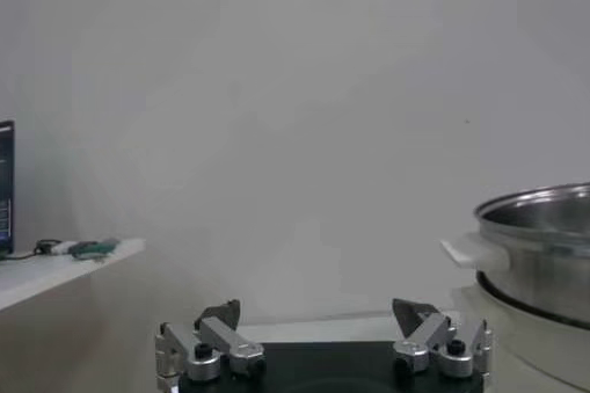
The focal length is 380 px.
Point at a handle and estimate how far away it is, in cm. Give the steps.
Pixel: (475, 254)
Endpoints: (445, 251), (505, 251)
Size in the image = 505 − 445 = 60 px
True size ≈ 5.4 cm
Depth = focal length × true size / size in the image = 380 × 5.4 / 60 = 34.2 cm
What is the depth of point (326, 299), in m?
0.731
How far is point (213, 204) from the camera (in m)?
0.732
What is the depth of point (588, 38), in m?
0.574
